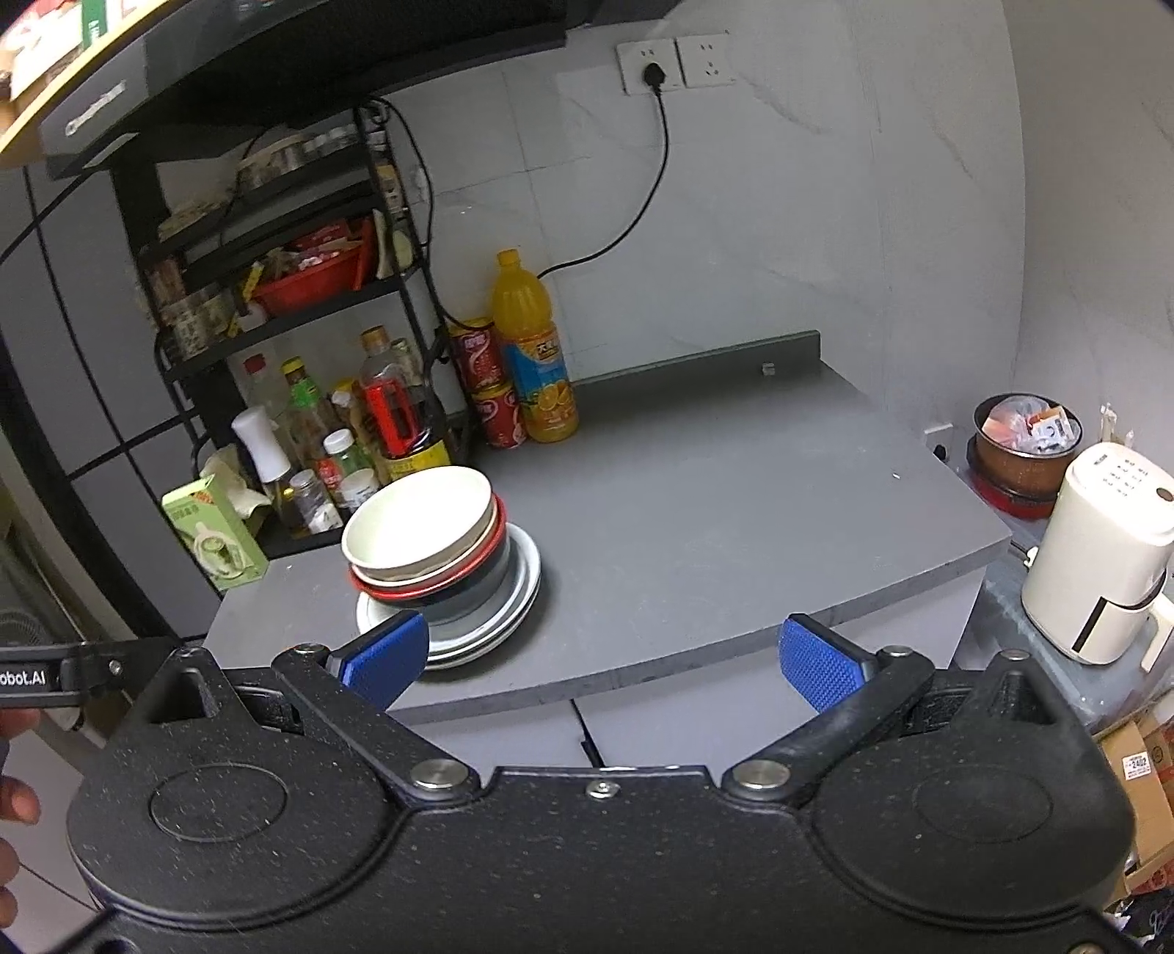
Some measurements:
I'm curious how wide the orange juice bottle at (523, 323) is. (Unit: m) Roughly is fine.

0.08 meters

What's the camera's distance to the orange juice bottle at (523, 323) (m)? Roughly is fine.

0.69 meters

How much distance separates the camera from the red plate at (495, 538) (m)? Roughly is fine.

0.47 meters

